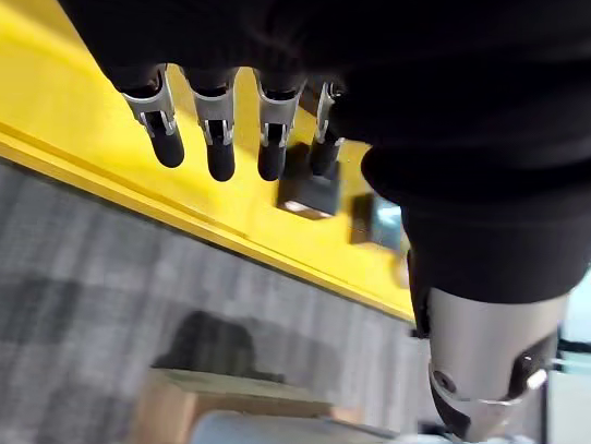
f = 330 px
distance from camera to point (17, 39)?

~13.9 inches

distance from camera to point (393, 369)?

~39.9 inches

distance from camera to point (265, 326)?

~29.4 inches

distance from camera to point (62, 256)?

~20.6 inches

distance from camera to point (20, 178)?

~19.8 inches

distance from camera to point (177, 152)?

~6.4 inches

